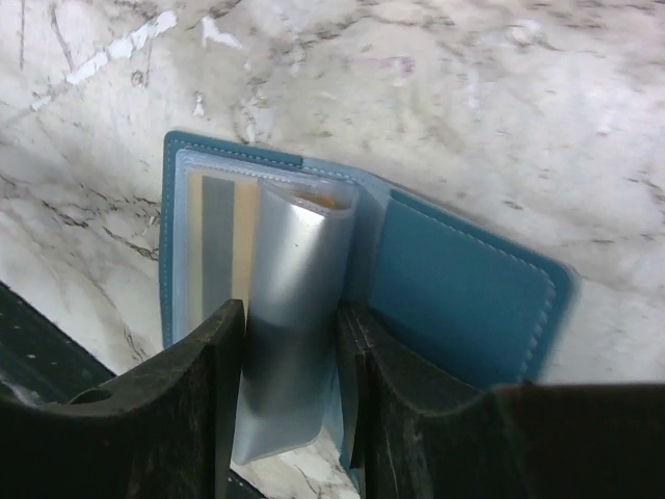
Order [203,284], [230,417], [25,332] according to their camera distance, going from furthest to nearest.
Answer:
1. [25,332]
2. [203,284]
3. [230,417]

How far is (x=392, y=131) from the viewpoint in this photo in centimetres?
14.2

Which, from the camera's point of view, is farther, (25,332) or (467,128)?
(25,332)

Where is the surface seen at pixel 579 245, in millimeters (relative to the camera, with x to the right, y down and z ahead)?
(71, -1, 132)

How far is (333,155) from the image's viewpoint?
0.151 m

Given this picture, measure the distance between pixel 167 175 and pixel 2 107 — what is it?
104 mm

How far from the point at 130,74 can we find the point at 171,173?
4.3cm

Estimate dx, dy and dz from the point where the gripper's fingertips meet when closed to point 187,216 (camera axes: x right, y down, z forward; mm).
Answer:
(-40, -32, 17)

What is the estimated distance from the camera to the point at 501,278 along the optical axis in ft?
0.390

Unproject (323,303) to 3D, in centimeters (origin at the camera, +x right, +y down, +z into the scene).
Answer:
(-0.3, 1.6, 13.1)

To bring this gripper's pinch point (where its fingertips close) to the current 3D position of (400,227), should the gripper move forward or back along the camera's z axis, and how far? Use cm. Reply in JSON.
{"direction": "back", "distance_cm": 2.3}

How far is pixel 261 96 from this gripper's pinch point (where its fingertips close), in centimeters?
7.3

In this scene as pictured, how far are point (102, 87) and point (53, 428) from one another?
17.4cm

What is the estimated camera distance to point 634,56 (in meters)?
0.115

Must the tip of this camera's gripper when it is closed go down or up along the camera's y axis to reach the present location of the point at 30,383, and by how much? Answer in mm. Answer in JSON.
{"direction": "down", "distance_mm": 62}

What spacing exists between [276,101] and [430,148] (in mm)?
54

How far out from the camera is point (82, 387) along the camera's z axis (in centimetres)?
24.4

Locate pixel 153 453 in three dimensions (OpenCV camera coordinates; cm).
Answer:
(-2.5, 2.8, 6.0)

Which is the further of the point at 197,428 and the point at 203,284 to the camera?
the point at 203,284

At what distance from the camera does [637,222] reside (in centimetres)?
12.5

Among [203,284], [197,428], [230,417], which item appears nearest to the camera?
[197,428]

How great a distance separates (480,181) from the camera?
13.6cm

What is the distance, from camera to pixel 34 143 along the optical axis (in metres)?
0.203

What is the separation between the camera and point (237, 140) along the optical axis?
16.3 cm

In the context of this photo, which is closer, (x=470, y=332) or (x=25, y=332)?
(x=470, y=332)

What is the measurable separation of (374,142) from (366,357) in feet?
0.245

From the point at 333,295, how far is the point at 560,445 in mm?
102
